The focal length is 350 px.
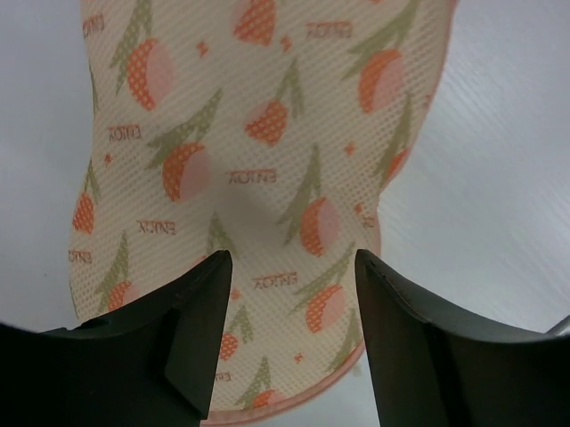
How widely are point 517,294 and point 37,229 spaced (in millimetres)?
325

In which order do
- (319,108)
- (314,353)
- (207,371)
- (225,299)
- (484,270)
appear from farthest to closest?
(484,270) > (314,353) > (319,108) > (225,299) > (207,371)

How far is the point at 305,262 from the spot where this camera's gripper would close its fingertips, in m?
0.033

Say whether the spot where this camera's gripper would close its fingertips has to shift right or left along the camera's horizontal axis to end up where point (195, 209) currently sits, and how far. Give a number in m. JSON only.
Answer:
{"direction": "left", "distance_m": 0.046}

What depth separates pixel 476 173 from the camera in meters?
0.216

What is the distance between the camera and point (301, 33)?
0.153 meters

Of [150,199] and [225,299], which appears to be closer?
[225,299]

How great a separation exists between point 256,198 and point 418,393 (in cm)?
11.5

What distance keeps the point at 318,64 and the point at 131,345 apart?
0.138 m

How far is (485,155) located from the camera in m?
0.213

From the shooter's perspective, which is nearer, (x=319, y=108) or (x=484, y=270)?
(x=319, y=108)

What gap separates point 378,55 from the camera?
16.0cm

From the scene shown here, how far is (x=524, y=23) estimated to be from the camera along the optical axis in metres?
0.192

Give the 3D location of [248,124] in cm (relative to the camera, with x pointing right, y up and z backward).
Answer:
(-1.8, 3.9, -16.1)

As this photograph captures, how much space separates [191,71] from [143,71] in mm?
22

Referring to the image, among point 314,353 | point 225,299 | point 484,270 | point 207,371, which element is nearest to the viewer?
point 207,371

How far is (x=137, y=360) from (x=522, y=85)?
0.778 feet

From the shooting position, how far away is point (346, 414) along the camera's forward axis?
0.268 metres

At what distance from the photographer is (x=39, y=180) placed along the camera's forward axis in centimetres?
21.3

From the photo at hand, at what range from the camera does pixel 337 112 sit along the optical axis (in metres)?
0.165

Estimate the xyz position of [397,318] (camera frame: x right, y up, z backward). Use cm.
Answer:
(2.8, -2.7, -8.7)

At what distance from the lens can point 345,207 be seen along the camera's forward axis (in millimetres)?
180

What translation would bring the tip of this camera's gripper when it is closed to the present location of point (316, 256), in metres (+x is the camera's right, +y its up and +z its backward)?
(0.014, -0.005, -0.032)

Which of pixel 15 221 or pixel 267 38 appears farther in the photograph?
pixel 15 221

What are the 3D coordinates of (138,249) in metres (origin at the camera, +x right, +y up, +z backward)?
(-0.077, -0.021, -0.180)

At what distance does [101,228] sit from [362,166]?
140 millimetres

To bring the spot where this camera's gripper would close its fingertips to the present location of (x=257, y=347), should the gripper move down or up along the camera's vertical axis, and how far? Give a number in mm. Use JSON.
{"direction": "down", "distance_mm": 57}
